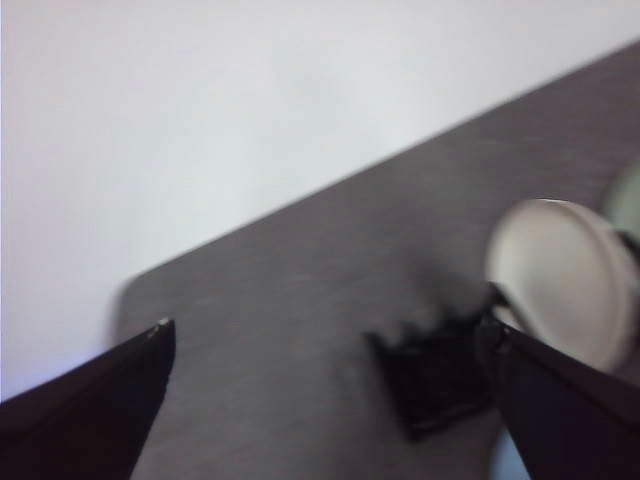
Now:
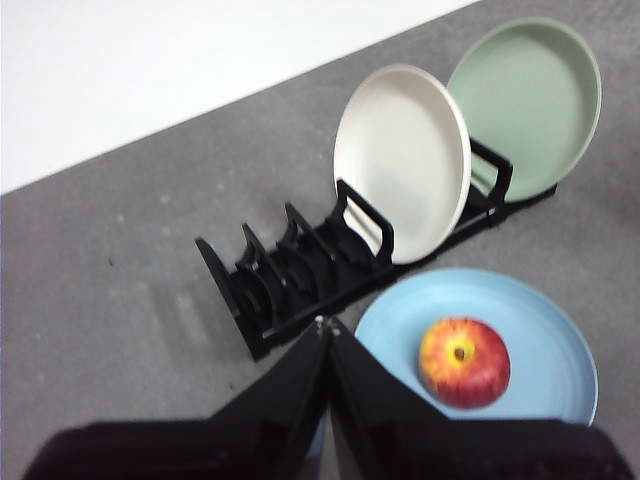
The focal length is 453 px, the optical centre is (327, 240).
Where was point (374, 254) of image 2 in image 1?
hidden
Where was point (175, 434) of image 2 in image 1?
on the gripper
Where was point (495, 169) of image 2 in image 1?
out of view
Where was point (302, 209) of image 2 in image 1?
[454, 292]
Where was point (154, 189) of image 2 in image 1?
[324, 252]
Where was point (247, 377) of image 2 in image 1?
[404, 458]
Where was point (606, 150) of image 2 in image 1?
out of view
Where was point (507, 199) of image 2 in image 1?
out of view
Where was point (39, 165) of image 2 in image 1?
[235, 218]
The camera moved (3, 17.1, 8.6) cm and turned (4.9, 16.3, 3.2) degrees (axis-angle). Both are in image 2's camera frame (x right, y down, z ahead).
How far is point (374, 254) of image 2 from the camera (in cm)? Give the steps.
Same point in image 1: hidden, so can't triangulate
Depth ~ 49.1 cm
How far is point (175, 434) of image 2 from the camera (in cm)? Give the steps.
Same point in image 1: it moves with the camera, so can't triangulate
Depth ~ 5.5 cm
